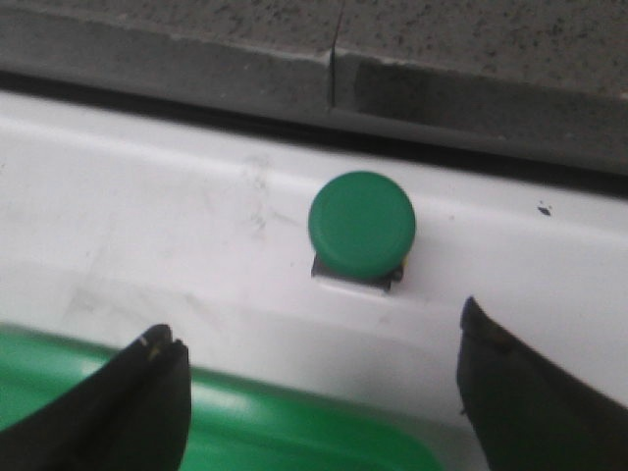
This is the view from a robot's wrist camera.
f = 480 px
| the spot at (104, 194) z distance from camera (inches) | 10 |
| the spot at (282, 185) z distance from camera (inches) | 10 |
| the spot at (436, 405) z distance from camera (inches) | 8 |
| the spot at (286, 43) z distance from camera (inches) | 7 |
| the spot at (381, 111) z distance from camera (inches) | 8 |
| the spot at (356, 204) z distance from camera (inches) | 7 |
